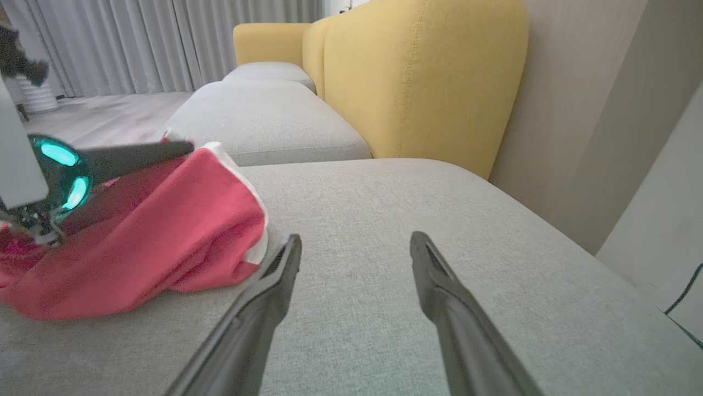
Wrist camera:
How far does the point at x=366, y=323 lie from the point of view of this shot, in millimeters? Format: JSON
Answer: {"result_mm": 205}
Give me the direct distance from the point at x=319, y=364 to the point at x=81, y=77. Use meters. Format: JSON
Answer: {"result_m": 4.313}
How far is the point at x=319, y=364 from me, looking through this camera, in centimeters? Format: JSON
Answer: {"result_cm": 17.9}
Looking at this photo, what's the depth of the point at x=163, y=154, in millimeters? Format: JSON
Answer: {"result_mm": 218}
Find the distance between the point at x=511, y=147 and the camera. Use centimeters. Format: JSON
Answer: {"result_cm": 68.9}
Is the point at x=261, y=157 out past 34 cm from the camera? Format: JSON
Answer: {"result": true}
